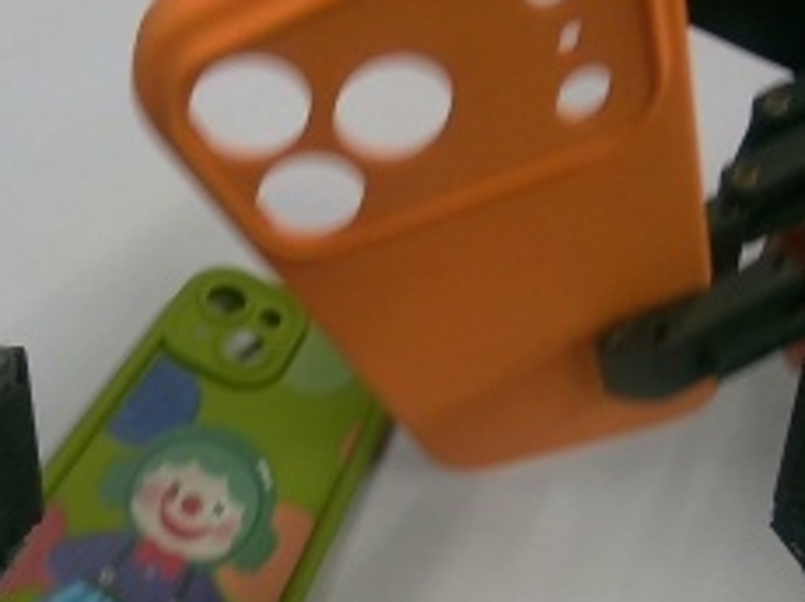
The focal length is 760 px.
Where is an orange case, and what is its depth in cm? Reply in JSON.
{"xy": [481, 229], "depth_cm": 13.0}
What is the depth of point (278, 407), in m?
0.222
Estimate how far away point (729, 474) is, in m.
0.253
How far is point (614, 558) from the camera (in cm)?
22.6
